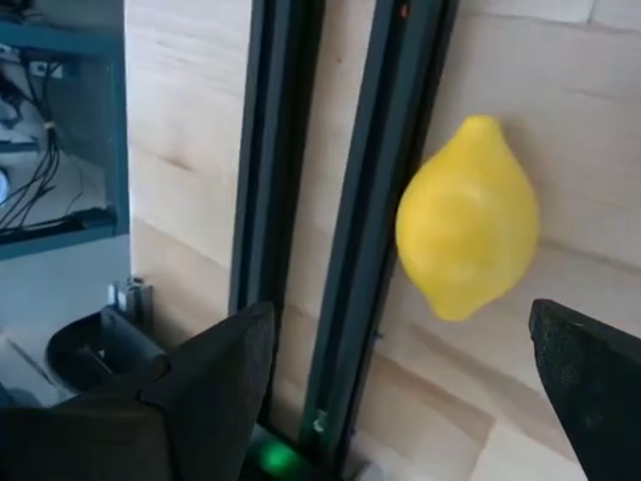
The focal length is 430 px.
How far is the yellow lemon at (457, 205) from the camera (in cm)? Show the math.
True size ≈ 5.0 cm
Opposite edges: (427, 159), (512, 287)
Size in pixels = √((512 − 427)² + (287 − 159)²) = 154 px
Depth = focal length × true size ÷ size in pixels = 430 × 5.0 ÷ 154 = 14.0 cm
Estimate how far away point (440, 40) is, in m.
0.147
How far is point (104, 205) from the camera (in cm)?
192.4
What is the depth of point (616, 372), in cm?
7.4
